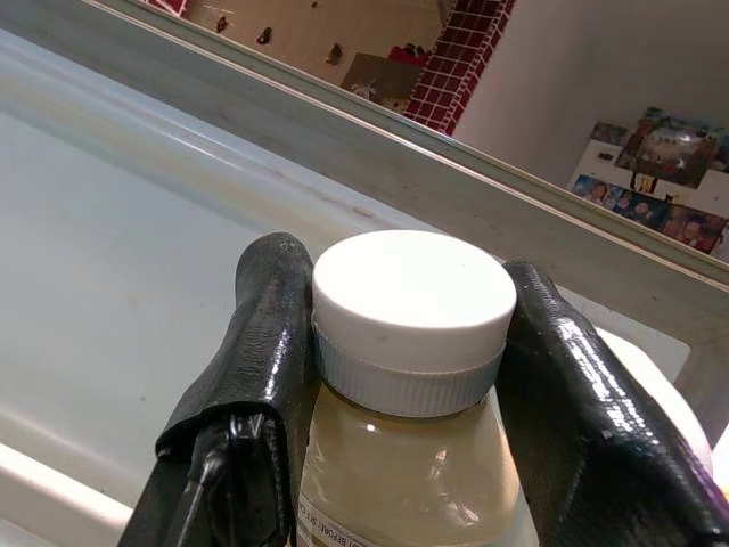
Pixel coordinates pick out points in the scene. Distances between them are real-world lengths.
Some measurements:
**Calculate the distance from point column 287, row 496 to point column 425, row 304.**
3 cm

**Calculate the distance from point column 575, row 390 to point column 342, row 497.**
4 cm

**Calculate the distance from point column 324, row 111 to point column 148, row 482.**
17 cm

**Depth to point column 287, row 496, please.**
6 cm

